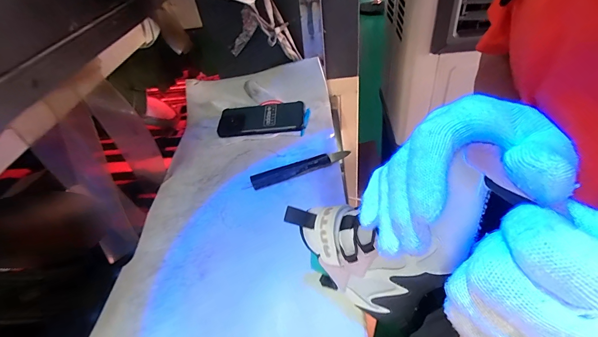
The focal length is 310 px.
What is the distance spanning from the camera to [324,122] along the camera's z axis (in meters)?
0.61

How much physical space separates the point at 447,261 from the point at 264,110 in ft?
1.60

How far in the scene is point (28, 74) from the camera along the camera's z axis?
0.987 ft

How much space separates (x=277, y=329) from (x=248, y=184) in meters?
0.23

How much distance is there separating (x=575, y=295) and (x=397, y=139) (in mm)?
816

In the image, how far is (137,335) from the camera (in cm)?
34.0

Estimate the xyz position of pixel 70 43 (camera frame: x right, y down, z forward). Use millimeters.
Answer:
(-259, -142, 355)

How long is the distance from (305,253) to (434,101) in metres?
0.57

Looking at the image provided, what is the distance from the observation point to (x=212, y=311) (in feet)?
1.17

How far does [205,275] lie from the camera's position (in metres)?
0.39

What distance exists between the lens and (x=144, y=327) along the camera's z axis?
346 mm

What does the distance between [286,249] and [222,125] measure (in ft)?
0.99

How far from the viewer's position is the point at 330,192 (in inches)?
18.58

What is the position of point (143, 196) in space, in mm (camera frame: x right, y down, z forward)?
(-285, 51, 574)

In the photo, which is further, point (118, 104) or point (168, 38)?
point (168, 38)

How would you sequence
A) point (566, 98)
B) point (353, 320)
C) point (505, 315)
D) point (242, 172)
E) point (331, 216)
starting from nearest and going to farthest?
point (505, 315), point (566, 98), point (331, 216), point (353, 320), point (242, 172)

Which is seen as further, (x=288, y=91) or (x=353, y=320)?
(x=288, y=91)

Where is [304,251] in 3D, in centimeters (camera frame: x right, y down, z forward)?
(0.7, 10.7, 40.2)

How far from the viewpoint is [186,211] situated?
46.9cm

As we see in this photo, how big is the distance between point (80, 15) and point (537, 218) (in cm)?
49.1

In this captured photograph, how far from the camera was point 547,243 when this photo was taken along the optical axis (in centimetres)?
12.3

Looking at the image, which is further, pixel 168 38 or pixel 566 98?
pixel 168 38

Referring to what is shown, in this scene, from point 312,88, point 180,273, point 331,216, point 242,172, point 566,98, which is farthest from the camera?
point 312,88
